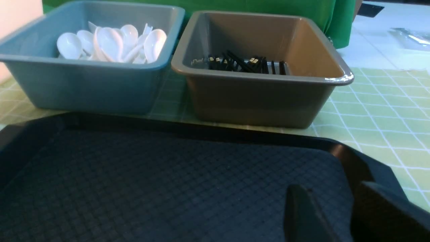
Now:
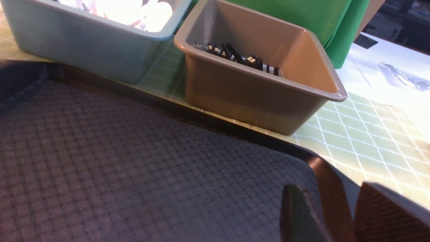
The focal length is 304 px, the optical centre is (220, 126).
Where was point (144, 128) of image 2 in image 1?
[161, 155]
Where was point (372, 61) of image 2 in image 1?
[381, 29]
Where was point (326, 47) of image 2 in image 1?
[326, 29]
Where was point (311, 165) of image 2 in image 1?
[335, 154]
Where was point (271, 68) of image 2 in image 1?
[276, 63]
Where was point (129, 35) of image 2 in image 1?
[129, 71]
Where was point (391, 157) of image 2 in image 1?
[419, 126]
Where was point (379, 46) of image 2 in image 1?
[386, 11]
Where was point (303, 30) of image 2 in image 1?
[299, 19]
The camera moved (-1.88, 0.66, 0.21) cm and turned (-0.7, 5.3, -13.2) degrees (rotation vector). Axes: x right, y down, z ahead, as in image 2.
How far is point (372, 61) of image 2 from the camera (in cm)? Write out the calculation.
Same point in image 1: (381, 29)
Lens distortion: small
Without the rotation = (381, 29) rotated by (0.7, -5.3, 13.2) degrees = (364, 64)
Shift in x = 364 - 372 = -8 px, too small to triangulate
Depth: about 81.5 cm
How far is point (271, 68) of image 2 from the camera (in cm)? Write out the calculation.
Same point in image 1: (276, 63)
Lens distortion: small
Without the rotation = (276, 63) rotated by (0.7, -5.3, 13.2) degrees = (261, 71)
Shift in x = 261 - 271 = -10 px
Pixels from centre = 261 - 220 = 41 px
Depth = (focal length * move right - pixels from centre * move ahead) / shift = (304 * (-1.88) - 41 * 0.21) / (-10) = (-571.52 - 8.61) / (-10) = -580.13 / (-10) = 58.0 cm
